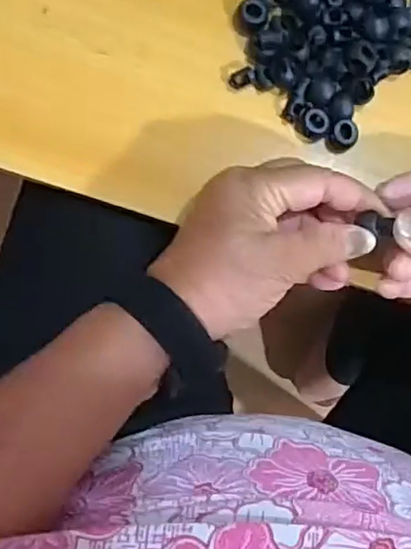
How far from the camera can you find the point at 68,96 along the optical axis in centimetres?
36.8

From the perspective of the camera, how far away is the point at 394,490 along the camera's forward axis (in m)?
0.29

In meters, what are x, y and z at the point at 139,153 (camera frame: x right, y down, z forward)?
(-0.035, -0.067, 0.370)

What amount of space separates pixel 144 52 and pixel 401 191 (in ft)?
0.55

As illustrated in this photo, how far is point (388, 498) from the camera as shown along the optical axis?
0.928ft

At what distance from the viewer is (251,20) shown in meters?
0.37

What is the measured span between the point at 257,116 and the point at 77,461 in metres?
0.22

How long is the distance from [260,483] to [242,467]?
14 mm

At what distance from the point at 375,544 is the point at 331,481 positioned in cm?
6.2

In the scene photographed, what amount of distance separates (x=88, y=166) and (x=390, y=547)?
0.835ft

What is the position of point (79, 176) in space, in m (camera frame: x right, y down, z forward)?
(-0.068, -0.053, 0.363)

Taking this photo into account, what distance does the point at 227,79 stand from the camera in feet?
1.22

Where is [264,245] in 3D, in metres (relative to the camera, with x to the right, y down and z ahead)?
(0.030, -0.014, 0.306)

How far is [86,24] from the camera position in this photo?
0.37 meters

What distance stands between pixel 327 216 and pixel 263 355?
1.720 feet

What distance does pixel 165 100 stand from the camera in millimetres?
372

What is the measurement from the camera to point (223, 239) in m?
0.30

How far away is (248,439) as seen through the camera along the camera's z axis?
1.019ft
